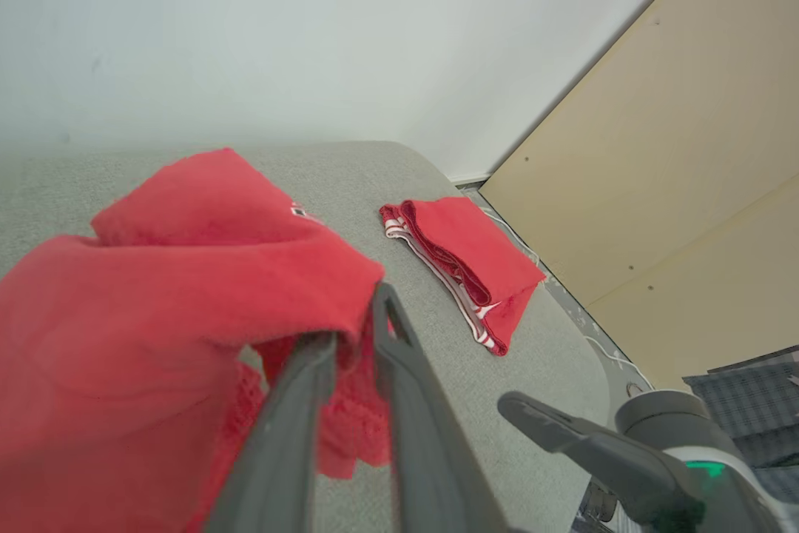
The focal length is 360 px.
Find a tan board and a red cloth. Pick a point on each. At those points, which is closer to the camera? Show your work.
Tan board: at (686, 128), depth: about 90.5 cm
Red cloth: at (485, 271), depth: about 36.4 cm
Comparison: 36.4 < 90.5
Closer: red cloth
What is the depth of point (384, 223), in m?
0.40
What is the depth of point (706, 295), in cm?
95.2
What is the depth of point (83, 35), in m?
0.32
